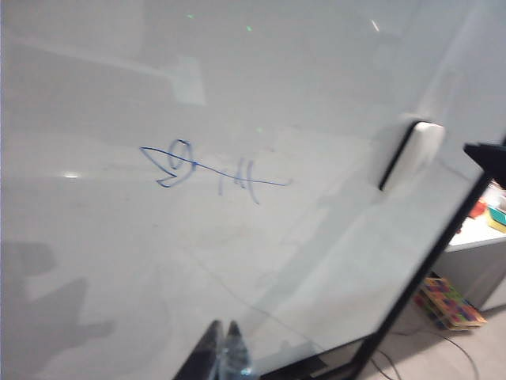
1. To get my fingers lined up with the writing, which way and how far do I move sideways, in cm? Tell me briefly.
Something like 4.4 centimeters to the left.
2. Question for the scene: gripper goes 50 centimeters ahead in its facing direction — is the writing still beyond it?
Nope
